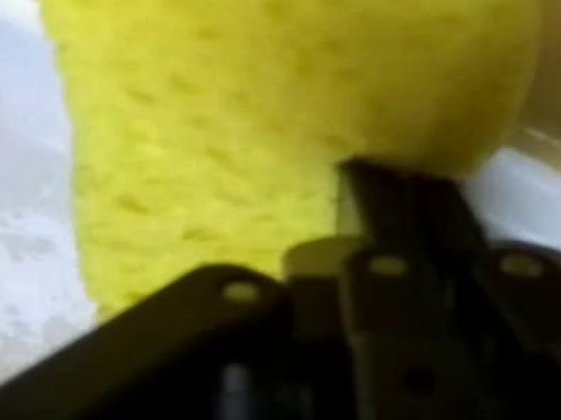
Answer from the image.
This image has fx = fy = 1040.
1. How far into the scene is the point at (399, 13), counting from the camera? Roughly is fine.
It's roughly 142 millimetres from the lens.
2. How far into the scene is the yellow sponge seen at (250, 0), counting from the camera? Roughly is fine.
It's roughly 141 millimetres from the lens.
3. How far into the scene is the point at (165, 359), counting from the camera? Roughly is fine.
It's roughly 108 millimetres from the lens.
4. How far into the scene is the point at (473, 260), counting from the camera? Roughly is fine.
It's roughly 135 millimetres from the lens.
